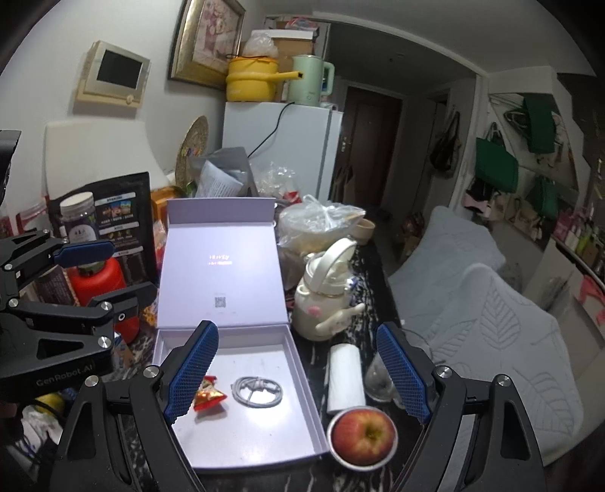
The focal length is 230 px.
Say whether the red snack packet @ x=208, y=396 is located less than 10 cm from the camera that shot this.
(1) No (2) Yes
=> (1) No
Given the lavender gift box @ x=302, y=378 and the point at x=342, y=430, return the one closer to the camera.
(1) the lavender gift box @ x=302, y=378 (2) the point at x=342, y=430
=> (2) the point at x=342, y=430
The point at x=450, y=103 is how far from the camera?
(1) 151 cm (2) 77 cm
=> (1) 151 cm
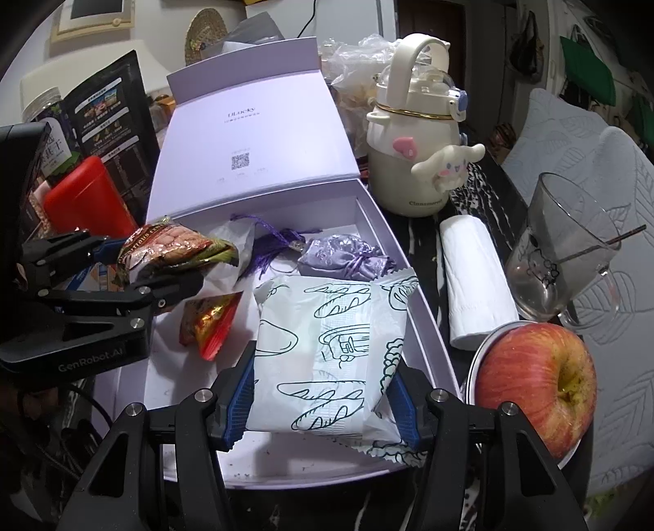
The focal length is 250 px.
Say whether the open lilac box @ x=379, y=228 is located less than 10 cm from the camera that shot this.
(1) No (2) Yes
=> (1) No
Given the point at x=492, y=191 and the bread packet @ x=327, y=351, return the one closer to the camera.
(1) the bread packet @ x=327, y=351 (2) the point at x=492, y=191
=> (1) the bread packet @ x=327, y=351
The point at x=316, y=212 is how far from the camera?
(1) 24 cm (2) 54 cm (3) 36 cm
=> (1) 24 cm
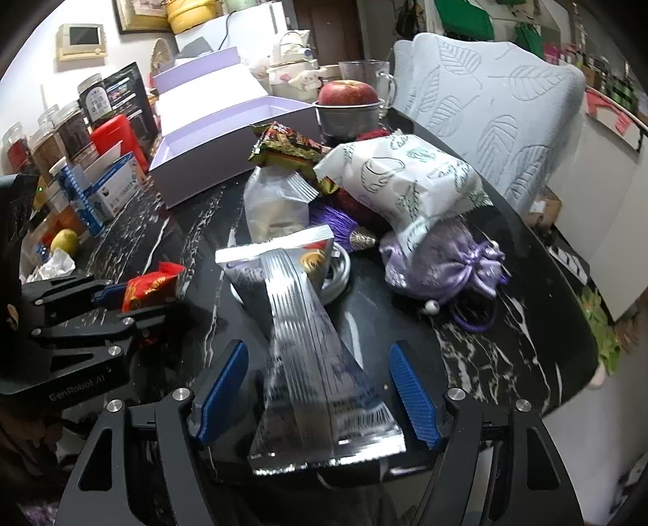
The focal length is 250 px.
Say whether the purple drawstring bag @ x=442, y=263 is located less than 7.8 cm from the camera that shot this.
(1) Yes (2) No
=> (2) No
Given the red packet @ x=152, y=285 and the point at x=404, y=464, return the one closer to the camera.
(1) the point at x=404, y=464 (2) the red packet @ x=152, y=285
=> (1) the point at x=404, y=464
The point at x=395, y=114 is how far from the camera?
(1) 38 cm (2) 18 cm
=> (1) 38 cm
